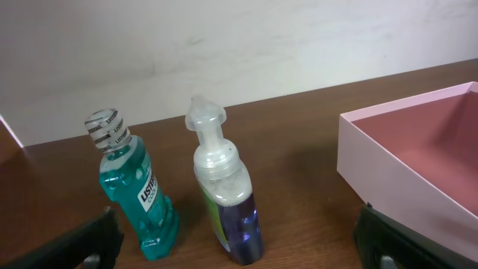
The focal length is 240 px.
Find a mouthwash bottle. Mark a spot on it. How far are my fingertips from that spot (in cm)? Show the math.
Where the fingertips would meet: pixel (237, 221), depth ≈ 9.5 cm
Mouthwash bottle: pixel (128, 181), depth ≈ 23.0 cm
Forward = object depth − fingertip depth = 23.0 − 9.5 = 13.5 cm
Right of the fingertips ≈ -10.5 cm
Down from the fingertips ≈ 1.1 cm
Straight-line distance = √(forward² + right² + down²) = √(13.5² + (-10.5)² + 1.1²) = 17.1 cm
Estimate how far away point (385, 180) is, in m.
0.248
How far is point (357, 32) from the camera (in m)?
0.567
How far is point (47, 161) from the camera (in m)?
0.553
